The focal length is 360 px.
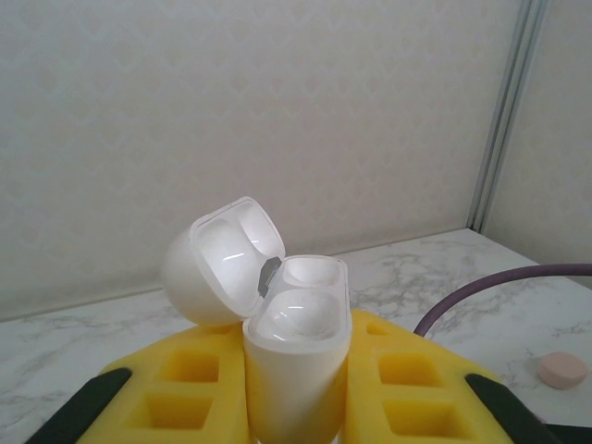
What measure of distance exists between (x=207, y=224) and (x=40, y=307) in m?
0.643

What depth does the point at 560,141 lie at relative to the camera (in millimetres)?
749

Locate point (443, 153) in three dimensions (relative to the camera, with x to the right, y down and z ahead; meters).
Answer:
(0.339, -0.155, 0.816)

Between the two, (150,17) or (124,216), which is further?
(124,216)

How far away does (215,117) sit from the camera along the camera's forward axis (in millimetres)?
567

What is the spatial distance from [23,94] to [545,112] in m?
0.941

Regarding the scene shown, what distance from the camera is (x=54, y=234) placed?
21.27 inches

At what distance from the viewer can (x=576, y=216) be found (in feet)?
2.426

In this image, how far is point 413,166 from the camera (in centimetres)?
79.4

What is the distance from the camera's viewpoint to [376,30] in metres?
0.622

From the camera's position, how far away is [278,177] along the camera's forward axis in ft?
2.165

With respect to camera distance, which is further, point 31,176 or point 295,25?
point 295,25

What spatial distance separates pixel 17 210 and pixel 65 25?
0.260 metres

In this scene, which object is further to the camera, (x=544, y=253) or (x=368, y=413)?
(x=544, y=253)

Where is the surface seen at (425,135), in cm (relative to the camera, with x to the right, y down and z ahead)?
(28.0, -18.4, 77.0)

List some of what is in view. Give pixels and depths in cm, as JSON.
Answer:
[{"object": "white pebble-shaped charging case", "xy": [296, 371], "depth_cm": 6.2}]

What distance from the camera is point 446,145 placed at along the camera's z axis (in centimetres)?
81.0

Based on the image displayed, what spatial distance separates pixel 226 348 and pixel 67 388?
1.561ft
